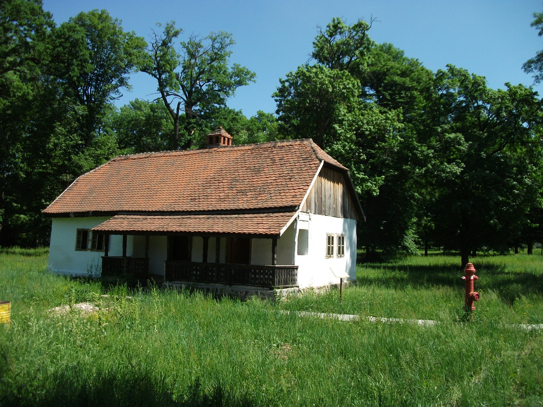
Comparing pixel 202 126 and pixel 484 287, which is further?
pixel 202 126

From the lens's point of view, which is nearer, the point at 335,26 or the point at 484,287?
the point at 484,287

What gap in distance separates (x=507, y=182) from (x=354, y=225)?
861cm

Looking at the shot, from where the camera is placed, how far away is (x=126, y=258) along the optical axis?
19.1 meters

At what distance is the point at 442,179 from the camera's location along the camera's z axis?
24.6 m

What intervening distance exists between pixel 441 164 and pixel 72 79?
29.5 meters

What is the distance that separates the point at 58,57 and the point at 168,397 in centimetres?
3642

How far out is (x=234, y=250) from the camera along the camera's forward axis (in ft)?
61.8

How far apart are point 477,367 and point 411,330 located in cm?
208

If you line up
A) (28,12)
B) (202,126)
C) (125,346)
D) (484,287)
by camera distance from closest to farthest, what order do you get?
1. (125,346)
2. (484,287)
3. (28,12)
4. (202,126)

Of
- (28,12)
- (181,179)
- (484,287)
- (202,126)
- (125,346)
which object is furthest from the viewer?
(202,126)

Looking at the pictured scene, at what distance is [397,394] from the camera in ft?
21.0

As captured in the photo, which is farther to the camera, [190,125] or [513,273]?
[190,125]

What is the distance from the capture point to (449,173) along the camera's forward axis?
24219mm

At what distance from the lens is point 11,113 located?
35.3m

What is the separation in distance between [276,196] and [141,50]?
92.7 ft

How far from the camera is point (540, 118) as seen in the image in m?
24.0

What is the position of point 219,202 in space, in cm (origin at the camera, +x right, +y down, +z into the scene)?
(-220, -3, 1844)

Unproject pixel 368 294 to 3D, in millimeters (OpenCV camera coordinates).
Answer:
(3251, 3079, 14789)

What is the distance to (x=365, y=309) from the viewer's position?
1205cm

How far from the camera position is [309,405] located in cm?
603

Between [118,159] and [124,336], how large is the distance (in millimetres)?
20046

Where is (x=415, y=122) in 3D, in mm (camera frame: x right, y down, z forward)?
(9613, -5378, 29219)
